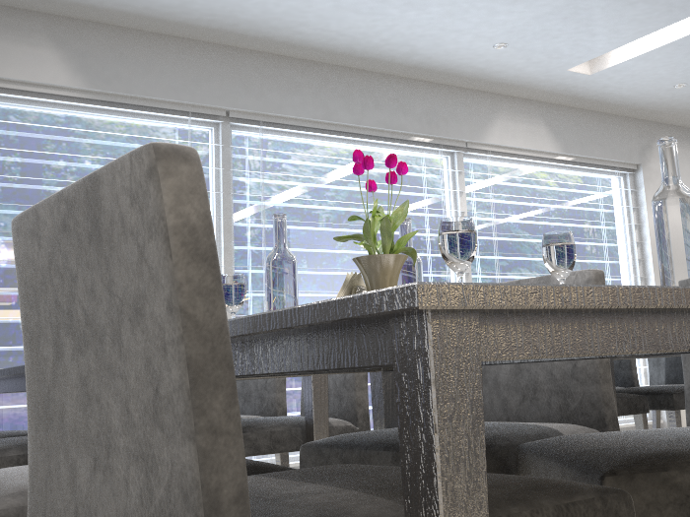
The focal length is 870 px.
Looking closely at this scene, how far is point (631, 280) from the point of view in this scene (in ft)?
22.4

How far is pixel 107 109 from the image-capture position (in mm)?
4764

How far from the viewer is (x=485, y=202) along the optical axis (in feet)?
20.2

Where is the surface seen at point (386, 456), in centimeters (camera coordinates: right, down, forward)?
(7, 35, 155)

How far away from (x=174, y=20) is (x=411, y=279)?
142 inches

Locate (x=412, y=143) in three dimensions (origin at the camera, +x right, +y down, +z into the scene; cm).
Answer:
(45, -77, 578)

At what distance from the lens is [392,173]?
1355 millimetres

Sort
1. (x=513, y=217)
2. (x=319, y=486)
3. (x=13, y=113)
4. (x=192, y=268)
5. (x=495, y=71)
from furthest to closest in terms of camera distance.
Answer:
(x=513, y=217)
(x=495, y=71)
(x=13, y=113)
(x=319, y=486)
(x=192, y=268)

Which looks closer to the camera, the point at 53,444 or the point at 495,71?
the point at 53,444

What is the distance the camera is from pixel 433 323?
661 millimetres

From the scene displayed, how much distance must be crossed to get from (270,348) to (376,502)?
0.22 metres

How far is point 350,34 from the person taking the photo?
4960 mm

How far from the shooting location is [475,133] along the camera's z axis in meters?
5.97

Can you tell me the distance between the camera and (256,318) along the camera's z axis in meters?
0.85

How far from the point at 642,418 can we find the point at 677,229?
229cm

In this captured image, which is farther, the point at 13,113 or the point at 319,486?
the point at 13,113

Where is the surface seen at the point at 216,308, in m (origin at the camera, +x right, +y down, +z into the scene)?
(-0.10, 0.04, 0.68)

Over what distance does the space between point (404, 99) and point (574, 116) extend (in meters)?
1.59

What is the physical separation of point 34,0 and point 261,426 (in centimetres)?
299

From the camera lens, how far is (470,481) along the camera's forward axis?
2.17 feet

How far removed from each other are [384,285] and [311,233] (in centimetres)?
407

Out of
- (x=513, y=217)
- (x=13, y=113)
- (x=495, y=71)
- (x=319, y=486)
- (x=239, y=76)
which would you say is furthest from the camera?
(x=513, y=217)
